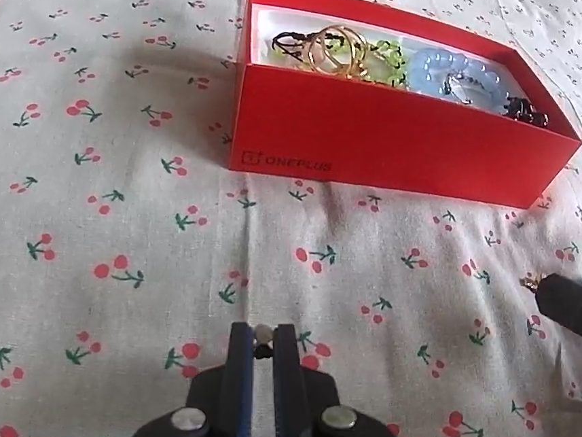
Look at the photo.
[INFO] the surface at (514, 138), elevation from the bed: 4.4 cm
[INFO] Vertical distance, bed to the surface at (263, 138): 1.5 cm
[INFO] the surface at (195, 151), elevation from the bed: 0.0 cm
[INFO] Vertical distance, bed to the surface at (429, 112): 4.5 cm
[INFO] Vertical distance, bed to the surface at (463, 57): 3.7 cm
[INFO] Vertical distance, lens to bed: 13.8 cm
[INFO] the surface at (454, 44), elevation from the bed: 3.8 cm
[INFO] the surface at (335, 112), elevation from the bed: 3.5 cm
